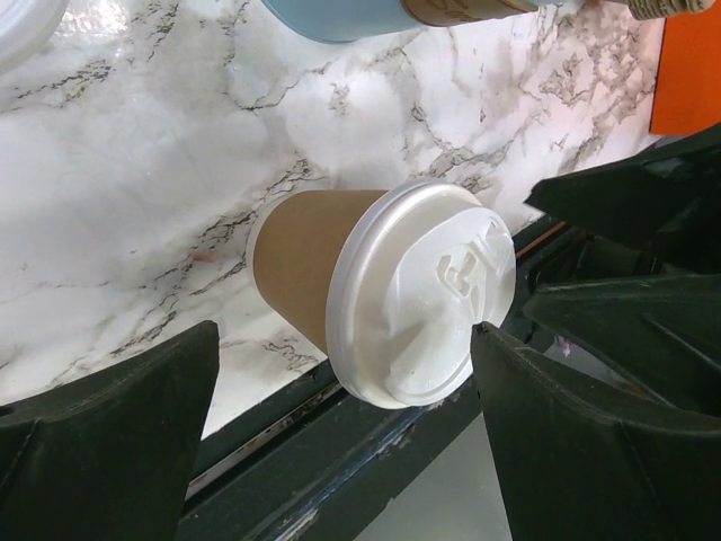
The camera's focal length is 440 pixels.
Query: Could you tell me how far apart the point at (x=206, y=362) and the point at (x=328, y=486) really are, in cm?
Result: 20.3 cm
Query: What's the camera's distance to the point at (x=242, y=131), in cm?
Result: 19.8 cm
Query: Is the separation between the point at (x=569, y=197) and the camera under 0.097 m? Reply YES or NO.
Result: NO
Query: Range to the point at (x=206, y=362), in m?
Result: 0.136 m
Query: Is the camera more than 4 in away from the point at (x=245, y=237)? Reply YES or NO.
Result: YES
